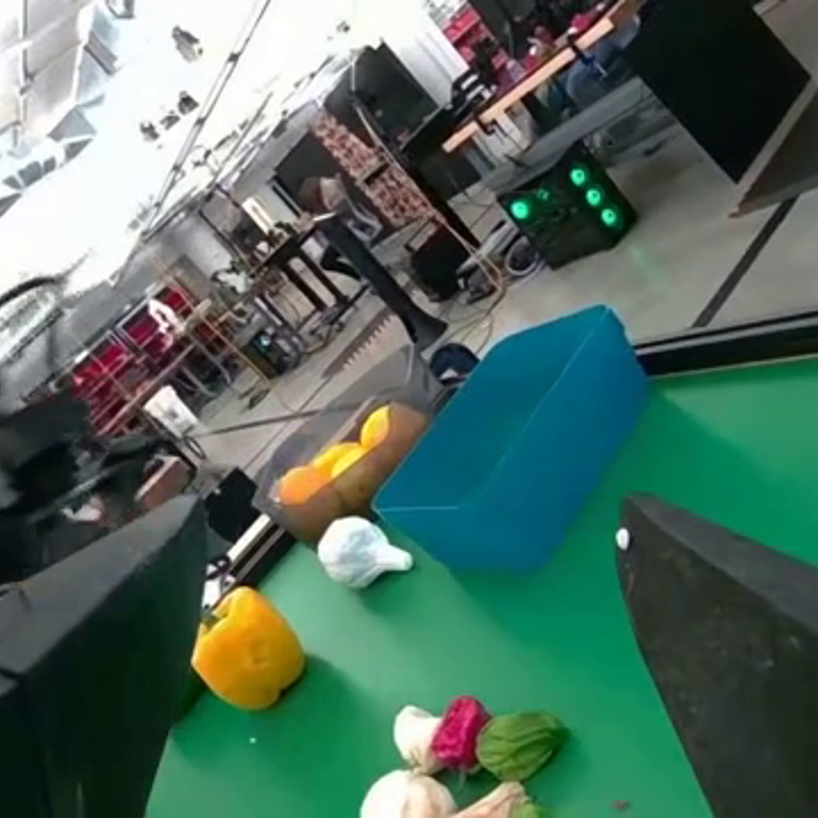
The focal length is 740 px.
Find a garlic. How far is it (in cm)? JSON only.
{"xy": [419, 725], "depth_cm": 36.6}
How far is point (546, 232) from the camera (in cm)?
360.1
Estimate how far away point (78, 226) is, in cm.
425.3
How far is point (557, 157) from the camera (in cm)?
333.6
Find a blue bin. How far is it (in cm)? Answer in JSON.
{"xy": [494, 480], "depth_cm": 42.4}
